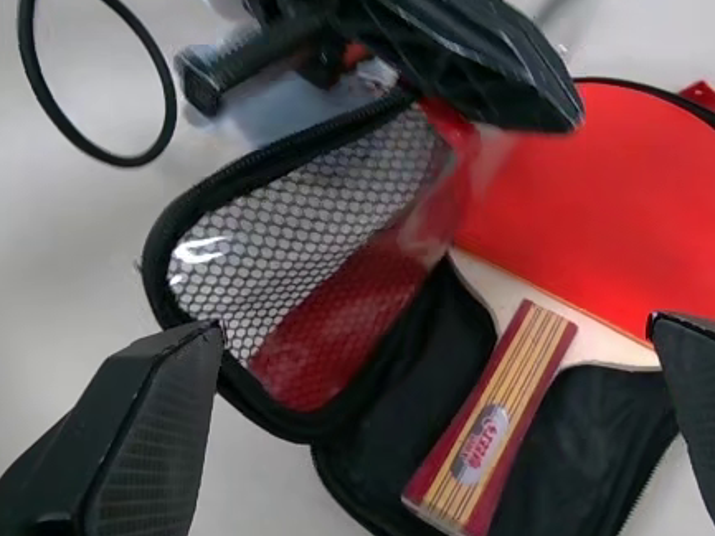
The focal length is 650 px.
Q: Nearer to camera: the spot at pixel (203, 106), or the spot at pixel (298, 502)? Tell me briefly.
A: Going with the spot at pixel (203, 106).
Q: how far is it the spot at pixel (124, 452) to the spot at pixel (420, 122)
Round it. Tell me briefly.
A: Best guess: 15 cm.
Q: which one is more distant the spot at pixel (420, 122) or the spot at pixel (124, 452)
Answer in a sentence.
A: The spot at pixel (420, 122) is farther.
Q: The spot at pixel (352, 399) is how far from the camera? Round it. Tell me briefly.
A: Maybe 25 cm.
